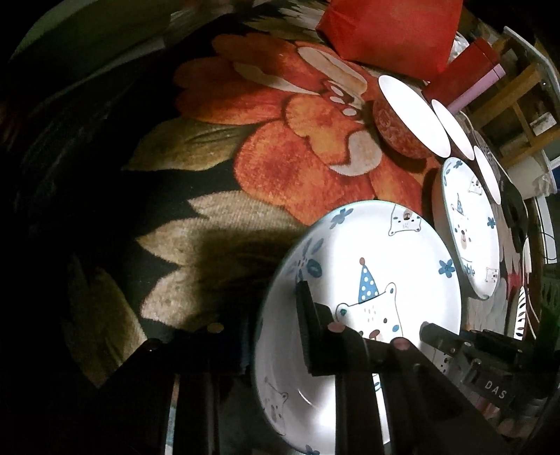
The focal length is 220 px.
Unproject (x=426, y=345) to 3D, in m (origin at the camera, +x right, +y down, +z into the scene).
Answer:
(0.133, 0.102, 0.142)

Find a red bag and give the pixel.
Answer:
(391, 27)

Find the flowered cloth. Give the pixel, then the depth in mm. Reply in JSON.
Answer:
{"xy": [280, 157], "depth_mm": 162}

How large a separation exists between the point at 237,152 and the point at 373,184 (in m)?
0.124

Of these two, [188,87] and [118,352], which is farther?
[188,87]

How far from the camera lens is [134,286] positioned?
0.110 m

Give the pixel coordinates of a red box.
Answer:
(459,77)

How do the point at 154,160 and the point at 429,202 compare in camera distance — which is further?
the point at 429,202

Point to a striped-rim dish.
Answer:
[521,311]

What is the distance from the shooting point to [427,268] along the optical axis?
0.495 ft

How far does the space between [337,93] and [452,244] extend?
208 millimetres

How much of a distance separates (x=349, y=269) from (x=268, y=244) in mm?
59

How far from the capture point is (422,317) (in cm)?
15.1

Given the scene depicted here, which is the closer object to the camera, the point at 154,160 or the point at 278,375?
the point at 278,375

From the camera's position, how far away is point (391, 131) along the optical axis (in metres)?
0.172

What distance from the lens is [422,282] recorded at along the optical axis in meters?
0.154

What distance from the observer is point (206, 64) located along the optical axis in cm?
16.9

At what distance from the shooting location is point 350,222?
0.440ft

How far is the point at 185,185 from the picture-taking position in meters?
0.136

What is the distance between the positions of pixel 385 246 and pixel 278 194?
0.300ft

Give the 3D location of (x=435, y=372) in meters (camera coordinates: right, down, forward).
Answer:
(0.054, 0.048, 0.047)
